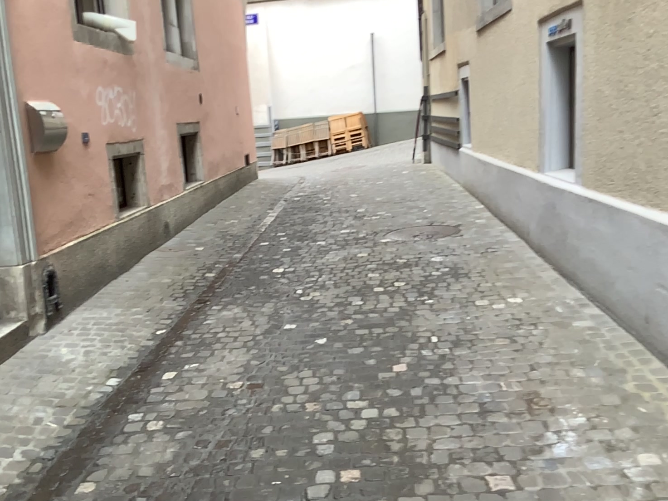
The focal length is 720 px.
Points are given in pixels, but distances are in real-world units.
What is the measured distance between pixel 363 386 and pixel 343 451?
0.63m

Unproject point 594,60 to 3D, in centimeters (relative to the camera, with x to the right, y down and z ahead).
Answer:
(155, -113, 428)

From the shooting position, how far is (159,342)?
456 cm

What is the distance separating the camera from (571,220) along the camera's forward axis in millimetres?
4768

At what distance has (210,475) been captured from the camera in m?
2.91

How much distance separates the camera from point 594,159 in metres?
4.38

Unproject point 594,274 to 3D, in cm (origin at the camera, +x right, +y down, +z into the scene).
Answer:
(158, 15, 441)

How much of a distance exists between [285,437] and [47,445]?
108cm

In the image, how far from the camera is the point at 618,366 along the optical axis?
3.58m

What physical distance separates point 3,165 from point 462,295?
121 inches

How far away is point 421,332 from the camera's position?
14.1 ft

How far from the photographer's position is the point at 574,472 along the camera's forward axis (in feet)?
8.90

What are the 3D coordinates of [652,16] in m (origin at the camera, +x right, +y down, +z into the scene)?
(1.53, -1.12, 3.44)

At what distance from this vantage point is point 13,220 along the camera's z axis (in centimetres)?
442

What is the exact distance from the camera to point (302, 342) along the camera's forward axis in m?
4.33

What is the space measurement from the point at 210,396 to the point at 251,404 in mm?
252

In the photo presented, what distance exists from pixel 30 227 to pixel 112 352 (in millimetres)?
953
